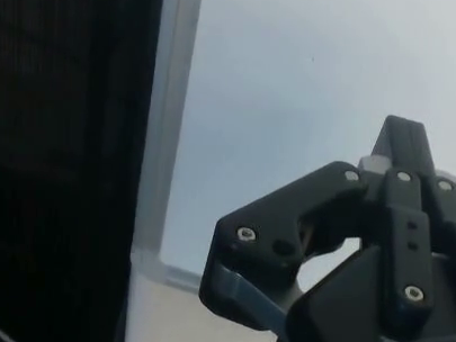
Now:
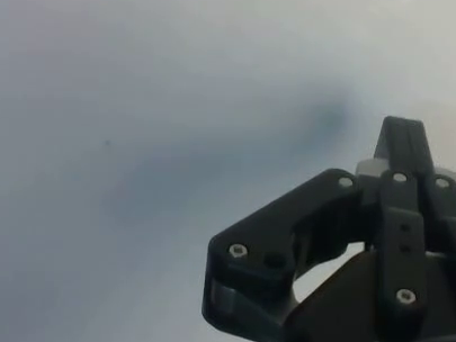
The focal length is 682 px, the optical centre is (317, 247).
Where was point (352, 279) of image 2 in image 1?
moved
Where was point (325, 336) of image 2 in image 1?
moved
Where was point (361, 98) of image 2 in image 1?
out of view
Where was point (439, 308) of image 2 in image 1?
moved
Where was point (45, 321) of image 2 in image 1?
out of view
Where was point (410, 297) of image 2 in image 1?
moved
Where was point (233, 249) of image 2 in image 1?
moved
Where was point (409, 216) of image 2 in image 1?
moved
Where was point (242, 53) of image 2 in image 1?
out of view
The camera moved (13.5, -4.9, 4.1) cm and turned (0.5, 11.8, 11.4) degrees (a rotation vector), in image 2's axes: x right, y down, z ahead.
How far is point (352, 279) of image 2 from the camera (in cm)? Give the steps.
In image 1: it moved, so can't triangulate
Depth by eye ~ 15.5 cm
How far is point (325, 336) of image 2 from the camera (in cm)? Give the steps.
In image 1: it moved, so can't triangulate
Depth by eye ~ 13.7 cm
